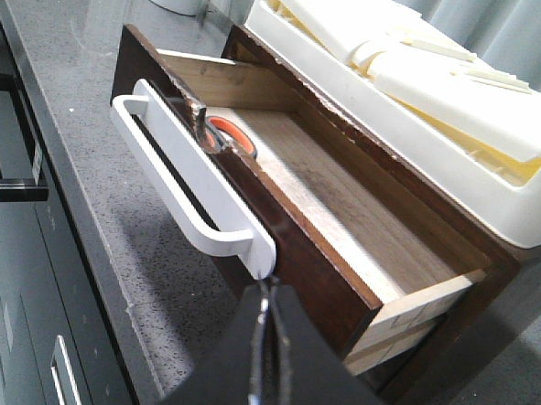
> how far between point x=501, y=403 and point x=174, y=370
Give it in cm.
approx. 30.9 cm
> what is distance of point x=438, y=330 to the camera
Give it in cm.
approx. 30.7 cm
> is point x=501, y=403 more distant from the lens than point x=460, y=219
yes
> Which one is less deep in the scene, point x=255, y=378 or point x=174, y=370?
point x=255, y=378
